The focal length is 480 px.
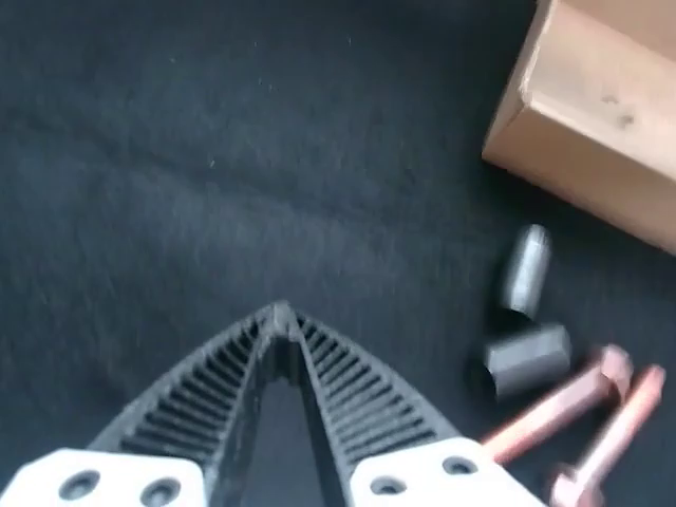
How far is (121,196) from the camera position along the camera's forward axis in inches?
6.72

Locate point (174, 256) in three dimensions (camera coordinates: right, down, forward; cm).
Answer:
(-5.3, 0.3, 16.7)

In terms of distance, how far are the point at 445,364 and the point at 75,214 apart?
14.1 centimetres

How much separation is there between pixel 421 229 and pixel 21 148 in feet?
0.496

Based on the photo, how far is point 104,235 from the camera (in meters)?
0.164

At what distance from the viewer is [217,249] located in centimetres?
17.2

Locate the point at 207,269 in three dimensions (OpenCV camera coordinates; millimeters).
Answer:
(-42, 8, 168)

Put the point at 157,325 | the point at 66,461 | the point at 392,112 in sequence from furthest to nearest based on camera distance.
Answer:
the point at 392,112 > the point at 157,325 > the point at 66,461

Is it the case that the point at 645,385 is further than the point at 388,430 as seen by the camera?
Yes

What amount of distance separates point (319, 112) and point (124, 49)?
82mm

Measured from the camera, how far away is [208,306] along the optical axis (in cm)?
16.4

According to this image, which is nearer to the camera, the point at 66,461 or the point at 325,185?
the point at 66,461

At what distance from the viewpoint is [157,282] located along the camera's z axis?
0.533ft

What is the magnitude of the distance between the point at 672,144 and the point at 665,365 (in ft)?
0.401

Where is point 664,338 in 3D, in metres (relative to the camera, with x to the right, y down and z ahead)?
(0.146, 0.040, 0.207)

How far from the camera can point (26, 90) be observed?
0.177m

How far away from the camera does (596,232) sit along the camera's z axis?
219 millimetres

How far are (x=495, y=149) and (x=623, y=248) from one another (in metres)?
0.075

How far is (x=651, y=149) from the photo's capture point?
24.7cm

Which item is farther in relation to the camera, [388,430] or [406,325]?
[406,325]

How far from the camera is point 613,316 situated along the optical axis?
205mm

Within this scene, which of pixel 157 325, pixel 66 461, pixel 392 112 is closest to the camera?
pixel 66 461

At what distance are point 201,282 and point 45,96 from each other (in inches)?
3.61
